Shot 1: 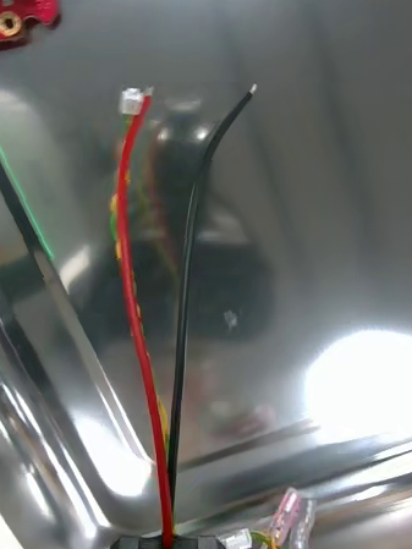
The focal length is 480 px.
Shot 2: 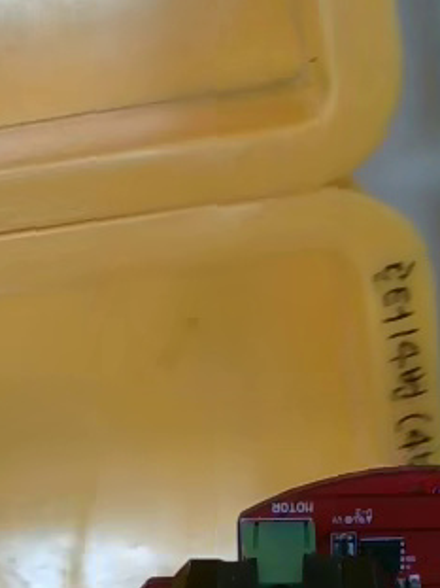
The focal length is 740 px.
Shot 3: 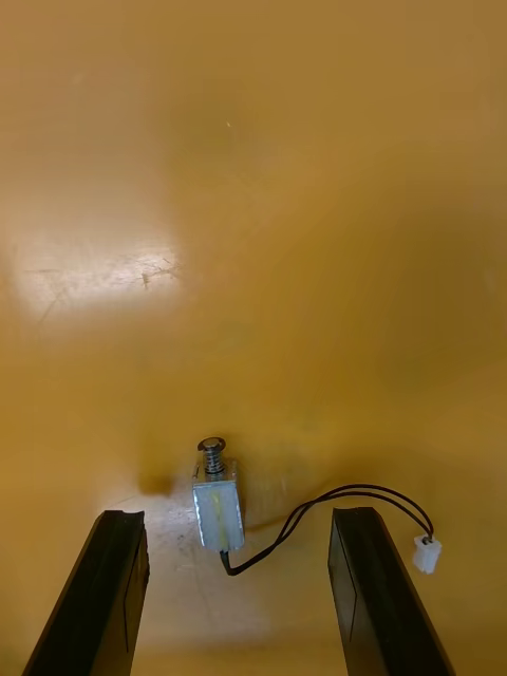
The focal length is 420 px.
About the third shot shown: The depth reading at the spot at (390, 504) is 112 mm.
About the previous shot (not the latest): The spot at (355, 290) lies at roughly 175 mm from the camera.
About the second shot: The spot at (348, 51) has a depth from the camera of 154 mm.
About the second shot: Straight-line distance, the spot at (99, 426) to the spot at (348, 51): 167 mm.
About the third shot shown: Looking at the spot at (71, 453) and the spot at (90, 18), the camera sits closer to the spot at (90, 18).
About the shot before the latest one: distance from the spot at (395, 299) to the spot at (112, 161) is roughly 73 mm
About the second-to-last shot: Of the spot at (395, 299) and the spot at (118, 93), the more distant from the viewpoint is the spot at (118, 93).
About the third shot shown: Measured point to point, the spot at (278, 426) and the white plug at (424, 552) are 53 mm apart.
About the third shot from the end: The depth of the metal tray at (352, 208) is 164 mm.
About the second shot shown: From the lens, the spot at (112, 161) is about 169 mm away.
